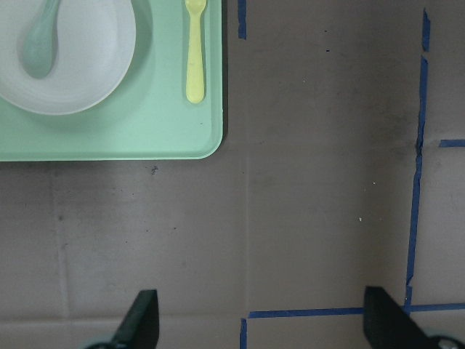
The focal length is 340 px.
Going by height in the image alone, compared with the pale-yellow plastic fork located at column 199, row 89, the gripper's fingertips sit lower.
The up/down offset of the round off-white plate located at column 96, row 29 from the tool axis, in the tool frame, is 20.7 cm up.
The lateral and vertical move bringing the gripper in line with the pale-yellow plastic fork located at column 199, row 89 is 5.8 cm left and 13.8 cm up.
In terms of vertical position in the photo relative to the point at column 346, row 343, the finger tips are further up.
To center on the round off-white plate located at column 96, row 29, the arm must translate left.
